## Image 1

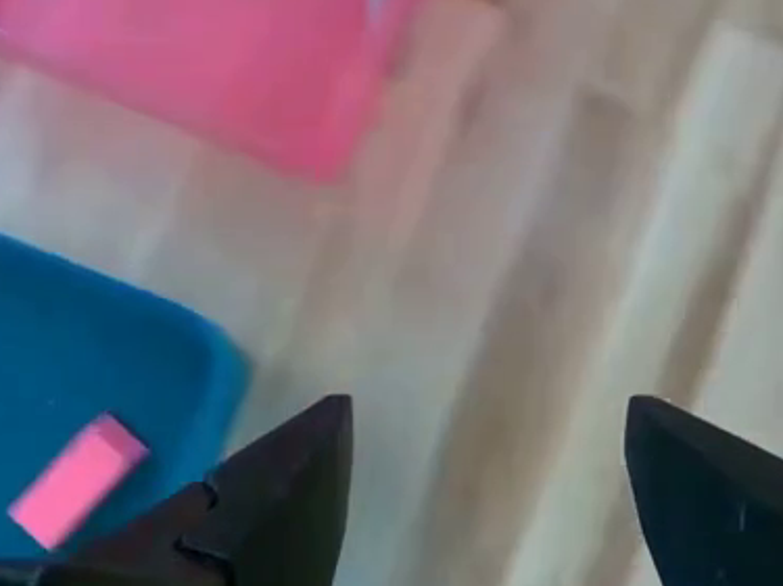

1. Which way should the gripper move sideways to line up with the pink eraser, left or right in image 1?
left
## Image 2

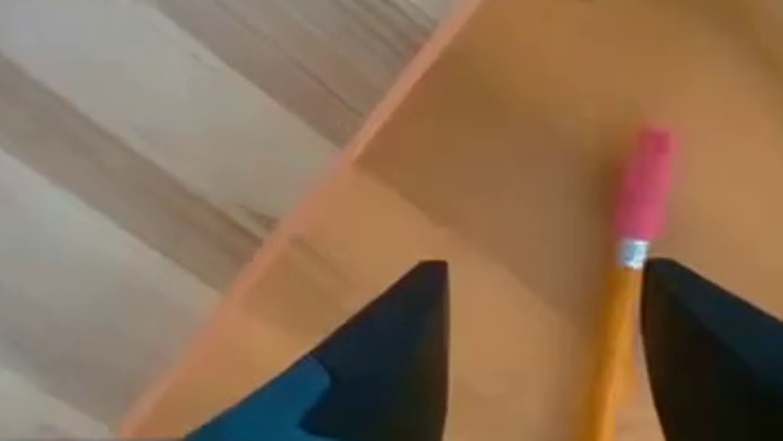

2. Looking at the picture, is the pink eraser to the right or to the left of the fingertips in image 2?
right
